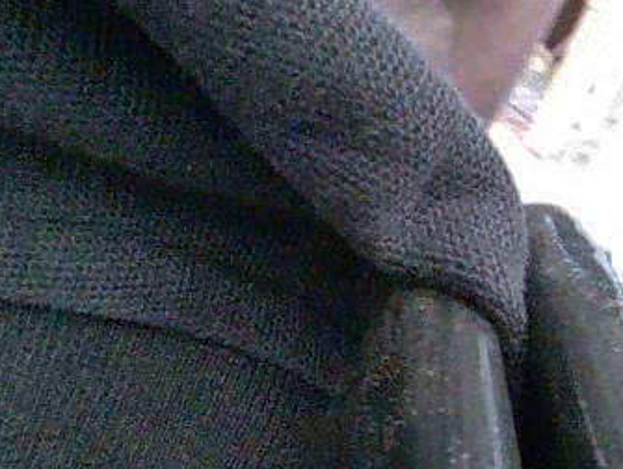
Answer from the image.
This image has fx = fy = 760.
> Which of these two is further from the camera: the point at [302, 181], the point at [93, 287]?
The point at [93, 287].
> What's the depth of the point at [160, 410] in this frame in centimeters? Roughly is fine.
About 10 centimetres.
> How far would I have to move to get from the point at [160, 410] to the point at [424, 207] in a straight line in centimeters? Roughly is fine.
About 5 centimetres.
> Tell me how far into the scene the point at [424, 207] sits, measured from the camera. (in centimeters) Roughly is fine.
About 7 centimetres.
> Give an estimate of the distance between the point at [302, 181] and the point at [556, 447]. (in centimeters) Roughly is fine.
About 3 centimetres.
